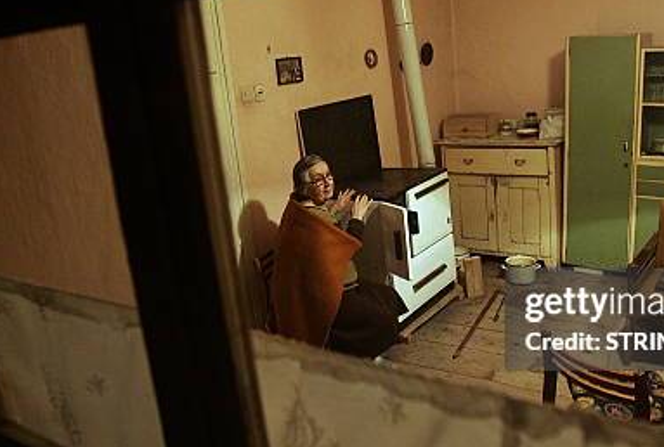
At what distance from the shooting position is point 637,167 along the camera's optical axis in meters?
4.01

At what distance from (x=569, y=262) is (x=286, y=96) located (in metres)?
2.41

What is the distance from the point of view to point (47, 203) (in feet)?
4.01

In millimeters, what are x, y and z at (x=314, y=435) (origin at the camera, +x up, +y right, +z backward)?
(-291, -21, -881)

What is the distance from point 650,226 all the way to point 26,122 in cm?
393

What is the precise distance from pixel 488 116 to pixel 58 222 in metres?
3.80

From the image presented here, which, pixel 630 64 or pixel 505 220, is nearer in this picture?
pixel 630 64

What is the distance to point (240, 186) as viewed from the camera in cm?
329

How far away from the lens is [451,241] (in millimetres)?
3992

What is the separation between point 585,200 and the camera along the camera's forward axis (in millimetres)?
4222

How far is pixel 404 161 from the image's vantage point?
4614mm

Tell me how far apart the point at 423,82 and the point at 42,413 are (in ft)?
12.9

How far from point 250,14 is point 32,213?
232 centimetres

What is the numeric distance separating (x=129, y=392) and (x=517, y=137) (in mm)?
3890

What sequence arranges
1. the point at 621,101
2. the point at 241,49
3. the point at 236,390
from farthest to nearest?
1. the point at 621,101
2. the point at 241,49
3. the point at 236,390

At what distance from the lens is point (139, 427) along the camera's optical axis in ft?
3.48

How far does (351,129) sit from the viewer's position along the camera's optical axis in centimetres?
394

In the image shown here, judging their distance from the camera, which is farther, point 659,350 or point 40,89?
point 659,350

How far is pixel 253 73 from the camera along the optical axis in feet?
11.0

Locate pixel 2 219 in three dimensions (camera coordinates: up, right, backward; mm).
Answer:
(10, -608, -1253)

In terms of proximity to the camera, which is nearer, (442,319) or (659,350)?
(659,350)

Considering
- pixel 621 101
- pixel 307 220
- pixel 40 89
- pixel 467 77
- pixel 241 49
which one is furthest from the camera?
pixel 467 77

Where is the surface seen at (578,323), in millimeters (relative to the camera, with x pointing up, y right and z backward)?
(-603, 1485, -3646)
